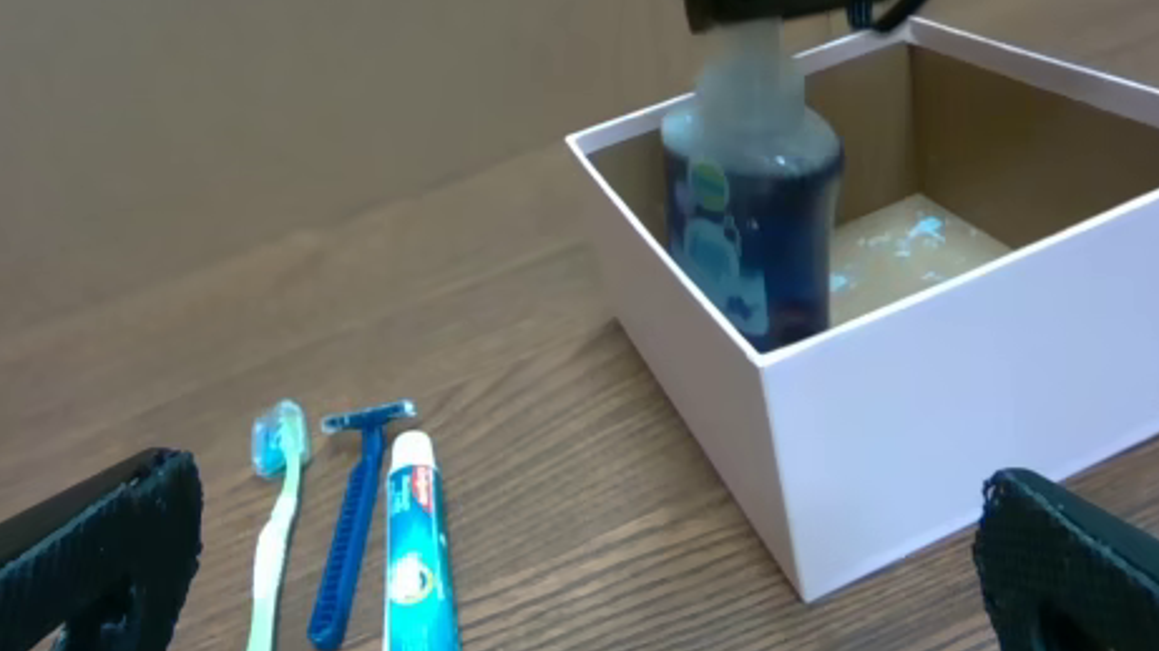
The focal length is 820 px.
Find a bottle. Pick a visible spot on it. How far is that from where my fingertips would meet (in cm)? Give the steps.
Where the fingertips would meet: at (579, 497), depth ≈ 9.5 cm
Bottle: at (752, 152), depth ≈ 29.1 cm
Forward = object depth - fingertip depth = 29.1 - 9.5 = 19.6 cm
Right of the fingertips ≈ 6.0 cm
Down from the fingertips ≈ -5.4 cm
Straight-line distance = √(forward² + right² + down²) = √(19.6² + 6.0² + (-5.4)²) = 21.2 cm
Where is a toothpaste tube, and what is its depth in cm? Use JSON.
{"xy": [423, 586], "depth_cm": 28.1}
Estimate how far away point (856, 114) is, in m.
0.408
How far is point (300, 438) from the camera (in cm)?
38.6
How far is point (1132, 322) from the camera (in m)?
0.253
